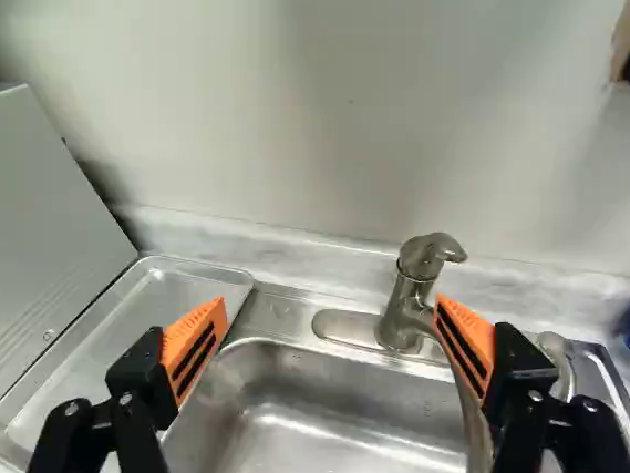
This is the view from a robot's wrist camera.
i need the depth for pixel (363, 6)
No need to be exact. 10 inches
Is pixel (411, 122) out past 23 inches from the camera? No
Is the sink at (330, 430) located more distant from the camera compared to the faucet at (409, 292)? Yes
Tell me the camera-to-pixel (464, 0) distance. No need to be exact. 9 inches
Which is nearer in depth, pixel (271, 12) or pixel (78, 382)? Pixel (271, 12)
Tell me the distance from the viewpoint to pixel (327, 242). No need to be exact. 17 inches
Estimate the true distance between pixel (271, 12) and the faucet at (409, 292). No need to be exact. 13 inches
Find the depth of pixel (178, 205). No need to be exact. 19 inches
